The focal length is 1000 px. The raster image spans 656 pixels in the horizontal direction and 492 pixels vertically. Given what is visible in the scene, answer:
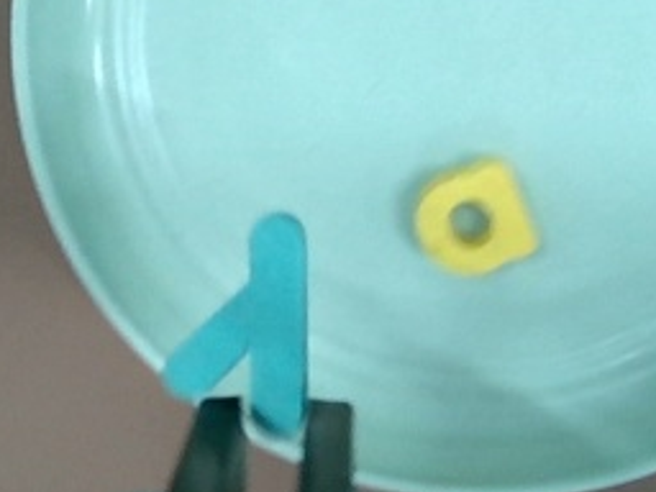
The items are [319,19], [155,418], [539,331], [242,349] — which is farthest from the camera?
[155,418]

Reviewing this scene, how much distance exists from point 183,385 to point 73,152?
86 mm

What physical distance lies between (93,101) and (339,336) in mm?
80

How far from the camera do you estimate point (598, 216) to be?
9.02 inches

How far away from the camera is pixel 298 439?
153 millimetres

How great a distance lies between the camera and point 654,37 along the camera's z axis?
213mm

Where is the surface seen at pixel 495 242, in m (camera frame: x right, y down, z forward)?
(0.039, -0.001, 0.230)

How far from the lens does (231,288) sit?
238 millimetres

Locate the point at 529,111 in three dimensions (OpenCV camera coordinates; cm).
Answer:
(4.6, -3.1, 22.2)

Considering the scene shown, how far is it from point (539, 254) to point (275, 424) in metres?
0.104

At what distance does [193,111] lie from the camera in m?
0.227

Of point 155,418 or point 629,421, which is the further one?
point 155,418

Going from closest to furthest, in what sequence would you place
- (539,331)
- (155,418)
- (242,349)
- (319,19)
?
(242,349), (319,19), (539,331), (155,418)

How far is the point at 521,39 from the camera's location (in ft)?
0.710

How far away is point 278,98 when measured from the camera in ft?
0.738

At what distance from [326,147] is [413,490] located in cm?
8.0

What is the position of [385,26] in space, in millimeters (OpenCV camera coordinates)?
(13, -49, 218)

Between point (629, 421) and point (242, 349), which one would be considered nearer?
point (242, 349)

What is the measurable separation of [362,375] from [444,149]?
0.188 feet

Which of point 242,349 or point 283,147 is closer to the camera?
point 242,349

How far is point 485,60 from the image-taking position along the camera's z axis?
8.62 inches

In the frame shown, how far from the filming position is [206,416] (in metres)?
0.156

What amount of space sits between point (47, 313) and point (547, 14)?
143 mm
